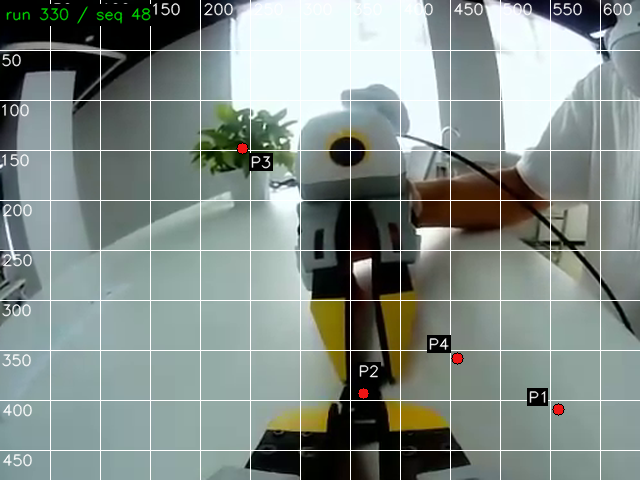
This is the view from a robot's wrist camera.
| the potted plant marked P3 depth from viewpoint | 0.767 m |
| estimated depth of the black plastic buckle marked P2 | 0.119 m |
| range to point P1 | 0.079 m |
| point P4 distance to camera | 0.141 m |
